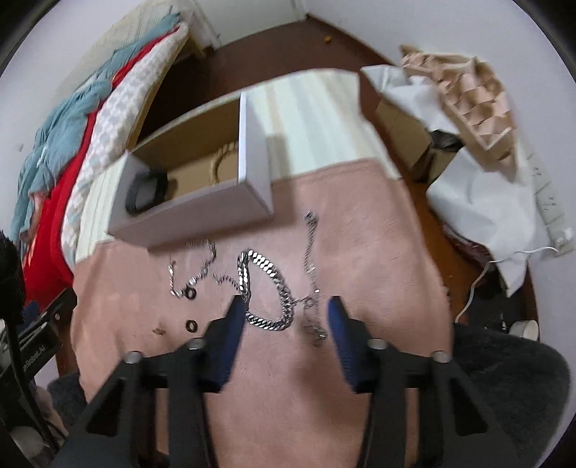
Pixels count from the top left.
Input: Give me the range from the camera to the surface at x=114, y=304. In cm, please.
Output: 24.5
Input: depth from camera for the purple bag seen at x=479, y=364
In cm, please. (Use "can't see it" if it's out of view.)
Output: can't see it
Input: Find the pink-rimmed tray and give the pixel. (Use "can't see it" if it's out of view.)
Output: can't see it
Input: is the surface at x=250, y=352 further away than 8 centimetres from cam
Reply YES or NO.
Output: YES
